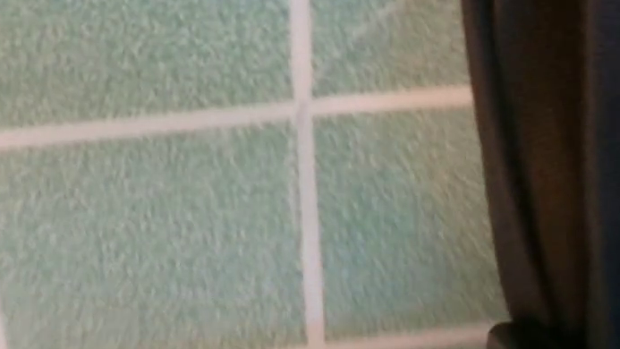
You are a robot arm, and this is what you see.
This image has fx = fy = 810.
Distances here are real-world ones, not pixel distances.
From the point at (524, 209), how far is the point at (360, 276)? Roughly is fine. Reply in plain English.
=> About 1 in apart.
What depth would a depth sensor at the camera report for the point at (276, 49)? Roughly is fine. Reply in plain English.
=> Depth: 4 in.
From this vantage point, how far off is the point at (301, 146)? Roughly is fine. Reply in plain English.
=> 5 in, roughly.
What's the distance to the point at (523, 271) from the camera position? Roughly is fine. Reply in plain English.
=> Estimated at 5 in.
